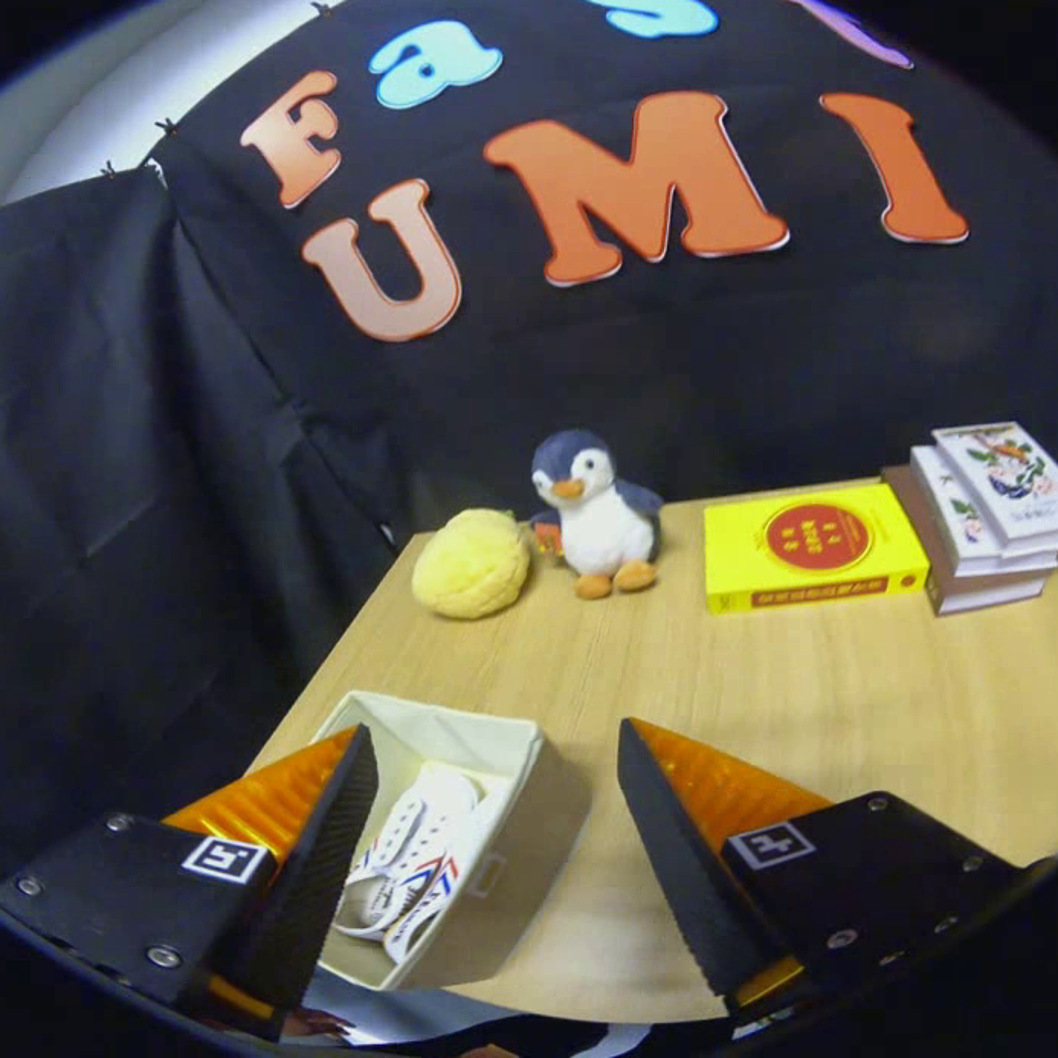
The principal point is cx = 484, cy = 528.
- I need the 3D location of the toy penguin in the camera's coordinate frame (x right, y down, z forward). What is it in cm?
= (13.6, -3.1, 58.5)
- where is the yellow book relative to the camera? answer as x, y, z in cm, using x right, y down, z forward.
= (35.4, 2.6, 47.8)
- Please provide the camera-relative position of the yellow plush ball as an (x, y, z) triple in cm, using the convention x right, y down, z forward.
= (-1.8, 5.1, 63.1)
